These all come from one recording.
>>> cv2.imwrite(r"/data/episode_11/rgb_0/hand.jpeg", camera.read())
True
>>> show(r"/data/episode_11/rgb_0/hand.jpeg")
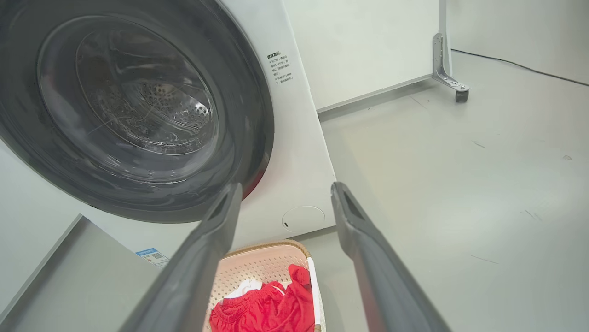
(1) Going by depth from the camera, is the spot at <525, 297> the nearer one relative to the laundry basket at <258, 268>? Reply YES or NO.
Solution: YES.
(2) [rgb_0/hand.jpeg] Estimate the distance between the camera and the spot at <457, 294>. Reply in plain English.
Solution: Close to 42.6 cm.
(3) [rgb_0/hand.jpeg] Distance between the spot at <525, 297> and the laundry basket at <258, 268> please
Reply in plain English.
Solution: ~51.9 cm
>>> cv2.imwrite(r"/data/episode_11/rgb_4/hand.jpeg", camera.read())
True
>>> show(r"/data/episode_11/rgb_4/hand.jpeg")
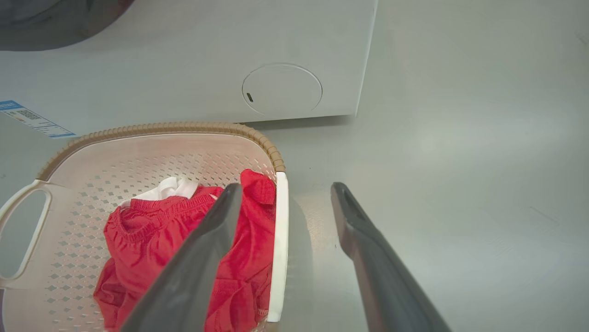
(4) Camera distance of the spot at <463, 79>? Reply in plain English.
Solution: Close to 35.0 cm.
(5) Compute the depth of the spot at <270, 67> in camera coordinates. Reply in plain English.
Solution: The camera is 27.3 cm from the spot at <270, 67>.
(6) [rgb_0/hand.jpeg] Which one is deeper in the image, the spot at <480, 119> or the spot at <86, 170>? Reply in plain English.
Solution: It would be the spot at <480, 119>.
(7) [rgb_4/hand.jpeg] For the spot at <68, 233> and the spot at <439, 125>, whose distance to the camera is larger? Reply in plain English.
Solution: Looks like the spot at <439, 125>.
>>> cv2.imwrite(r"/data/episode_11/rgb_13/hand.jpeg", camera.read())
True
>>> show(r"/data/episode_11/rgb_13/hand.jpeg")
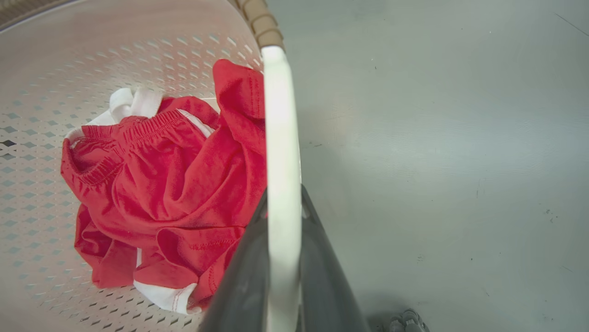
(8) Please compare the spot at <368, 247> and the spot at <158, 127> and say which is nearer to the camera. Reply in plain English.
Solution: I'd say the spot at <158, 127>.
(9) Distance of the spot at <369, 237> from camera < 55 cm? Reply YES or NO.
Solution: YES.
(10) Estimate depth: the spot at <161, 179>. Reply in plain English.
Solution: 18.9 cm, roughly.
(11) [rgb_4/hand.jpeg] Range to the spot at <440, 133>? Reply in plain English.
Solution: The spot at <440, 133> sits about 32.6 cm away.
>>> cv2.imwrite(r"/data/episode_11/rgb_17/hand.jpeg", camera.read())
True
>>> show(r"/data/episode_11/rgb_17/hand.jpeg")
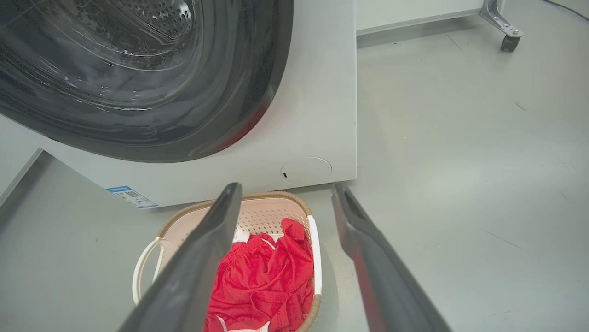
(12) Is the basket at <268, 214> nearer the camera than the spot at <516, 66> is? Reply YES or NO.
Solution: YES.
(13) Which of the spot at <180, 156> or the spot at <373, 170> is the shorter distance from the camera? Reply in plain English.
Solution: The closer one is the spot at <180, 156>.
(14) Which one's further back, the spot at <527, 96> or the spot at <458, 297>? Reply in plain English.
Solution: The farther one is the spot at <527, 96>.
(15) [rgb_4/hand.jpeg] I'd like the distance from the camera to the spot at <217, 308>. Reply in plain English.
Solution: The depth is 23.1 cm.
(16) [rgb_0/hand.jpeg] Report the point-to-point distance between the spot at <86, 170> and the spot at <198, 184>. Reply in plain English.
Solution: approx 22.6 cm
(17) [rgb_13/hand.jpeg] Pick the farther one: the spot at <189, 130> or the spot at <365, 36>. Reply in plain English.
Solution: The more distant is the spot at <365, 36>.
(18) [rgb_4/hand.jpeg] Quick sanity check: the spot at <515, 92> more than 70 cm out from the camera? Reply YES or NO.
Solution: NO.
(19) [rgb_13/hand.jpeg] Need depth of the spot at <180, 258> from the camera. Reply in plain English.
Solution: I'd estimate 18.5 cm.
